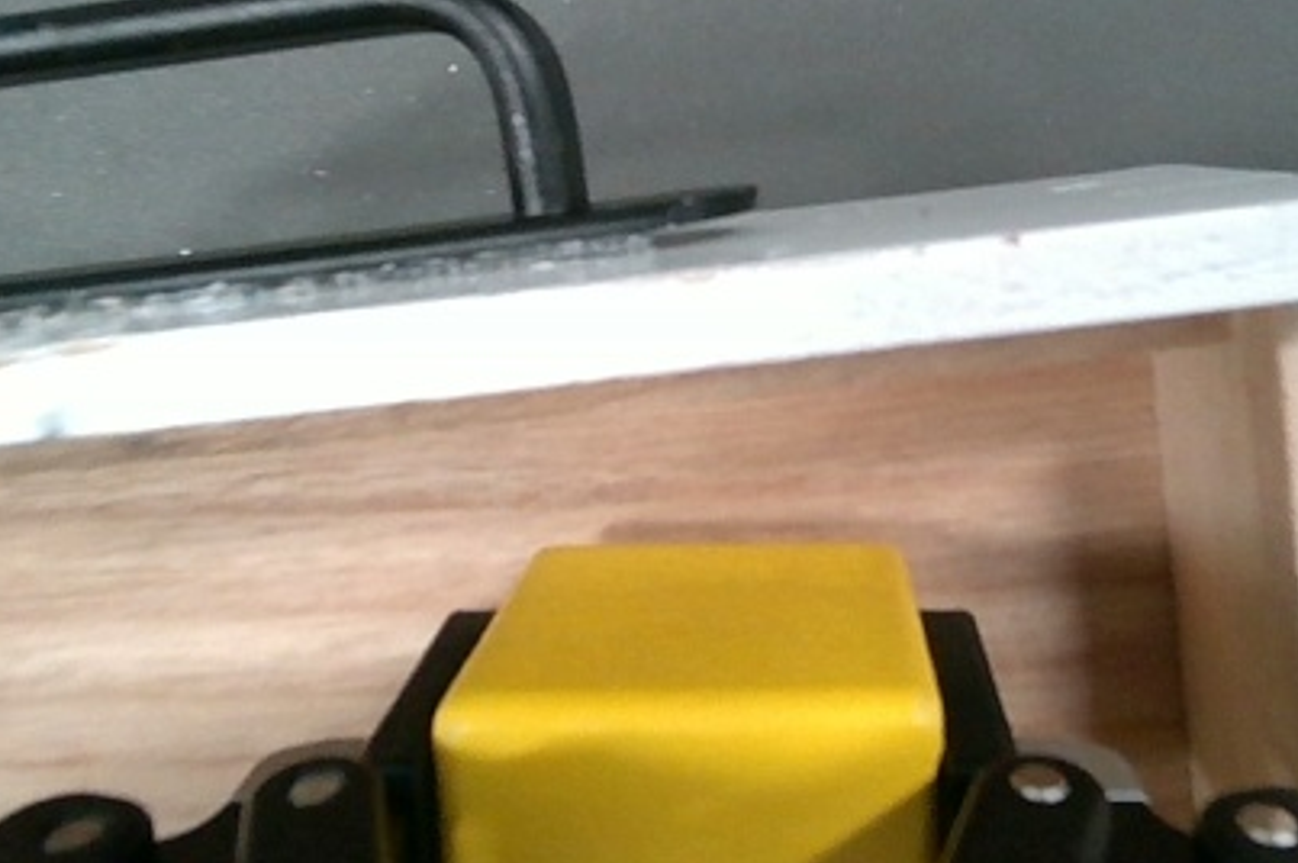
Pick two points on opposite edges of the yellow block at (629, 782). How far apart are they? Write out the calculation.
Actual size ~ 4.5 cm
Edges: (442, 782), (929, 782)
Apparent size = 929 - 442 = 487 px
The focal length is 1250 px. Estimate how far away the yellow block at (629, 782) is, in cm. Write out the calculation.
Distance from the camera = focal length * actual size / apparent size = 1250 * 4.5 / 487 = 11.6 cm
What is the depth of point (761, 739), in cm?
11.5
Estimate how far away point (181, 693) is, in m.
0.182
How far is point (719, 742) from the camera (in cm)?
11.5
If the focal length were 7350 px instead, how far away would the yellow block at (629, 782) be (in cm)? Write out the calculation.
Distance from the camera = focal length * actual size / apparent size = 7350 * 4.5 / 487 = 67.9 cm
